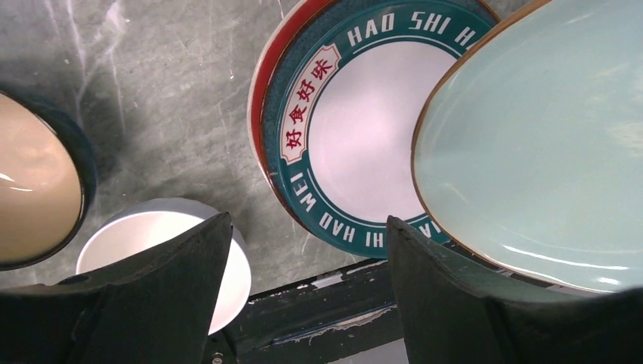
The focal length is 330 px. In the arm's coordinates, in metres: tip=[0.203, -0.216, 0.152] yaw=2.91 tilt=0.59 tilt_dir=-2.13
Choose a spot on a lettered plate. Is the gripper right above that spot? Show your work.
Lettered plate: at (362, 64)
Where the gripper would land: (284, 163)
Offset right in the image ≈ 0.059 m
Offset up in the image ≈ 0.069 m
Image right, in the arm's axes = (cos(yaw), sin(yaw)) = (cos(2.91), sin(2.91)) = (-0.973, 0.230)
Image up, in the arm's axes = (-sin(yaw), cos(yaw)) = (-0.230, -0.973)
Move = offset right · image right + offset up · image up = 0.059 · (-0.973, 0.230) + 0.069 · (-0.230, -0.973) = (-0.073, -0.054) m
Goal = tip + move = (0.203, -0.216) + (-0.073, -0.054) = (0.130, -0.270) m
Length of the move = √((-0.073)² + (-0.054)²) = 0.091 m
Lined up (within 0.02 m)? 0.091 ≥ 0.02, so no
